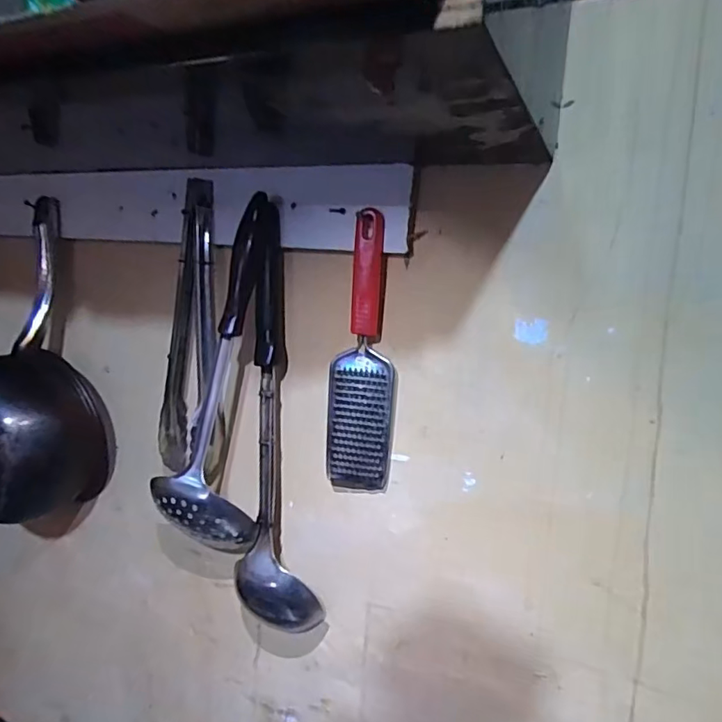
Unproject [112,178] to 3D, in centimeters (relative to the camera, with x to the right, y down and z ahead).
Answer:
(-25.3, -18.6, 54.6)

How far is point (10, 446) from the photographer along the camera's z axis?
51.9 cm

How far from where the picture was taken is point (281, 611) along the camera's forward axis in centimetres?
48.9

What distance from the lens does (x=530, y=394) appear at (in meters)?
0.41

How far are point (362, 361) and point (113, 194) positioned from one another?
32.8 centimetres

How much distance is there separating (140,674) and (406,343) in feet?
1.70

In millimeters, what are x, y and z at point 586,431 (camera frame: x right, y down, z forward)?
(164, 51, 391)

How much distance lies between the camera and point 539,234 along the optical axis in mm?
393

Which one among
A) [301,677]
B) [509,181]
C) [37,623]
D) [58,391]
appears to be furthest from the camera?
[37,623]

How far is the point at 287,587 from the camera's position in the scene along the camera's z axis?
0.47 meters

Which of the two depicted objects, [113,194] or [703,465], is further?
[113,194]

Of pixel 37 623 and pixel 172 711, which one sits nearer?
pixel 172 711

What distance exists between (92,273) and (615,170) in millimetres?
533

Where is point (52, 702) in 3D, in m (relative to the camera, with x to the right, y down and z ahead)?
(-0.392, 0.434, 0.683)

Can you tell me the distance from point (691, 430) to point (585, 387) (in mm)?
71

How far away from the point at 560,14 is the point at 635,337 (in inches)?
8.97

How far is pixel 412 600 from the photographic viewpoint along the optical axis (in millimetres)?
467

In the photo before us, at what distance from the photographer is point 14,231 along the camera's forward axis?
29.81 inches

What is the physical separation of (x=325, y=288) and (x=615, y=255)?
0.795 ft

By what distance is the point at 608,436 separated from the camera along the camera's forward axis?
38.5 centimetres

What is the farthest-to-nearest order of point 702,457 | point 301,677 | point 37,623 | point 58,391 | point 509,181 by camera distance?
point 37,623, point 58,391, point 301,677, point 509,181, point 702,457

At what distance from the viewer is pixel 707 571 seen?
0.36 meters
